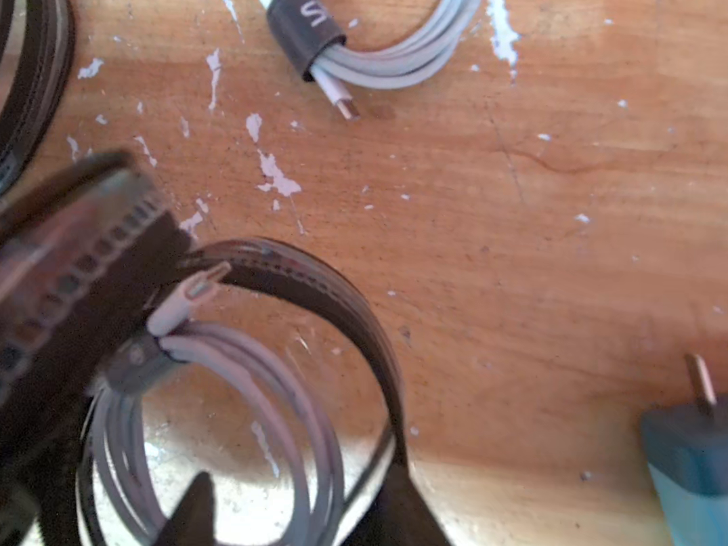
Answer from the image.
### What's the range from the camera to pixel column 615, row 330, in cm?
15.7 centimetres

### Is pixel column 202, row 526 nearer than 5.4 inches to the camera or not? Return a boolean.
true

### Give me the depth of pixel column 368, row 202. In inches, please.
6.3 inches

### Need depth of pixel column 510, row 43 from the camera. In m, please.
0.158 metres

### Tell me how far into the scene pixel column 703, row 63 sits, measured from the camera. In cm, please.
15.6 centimetres

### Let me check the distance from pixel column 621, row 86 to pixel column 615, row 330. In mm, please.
73 millimetres

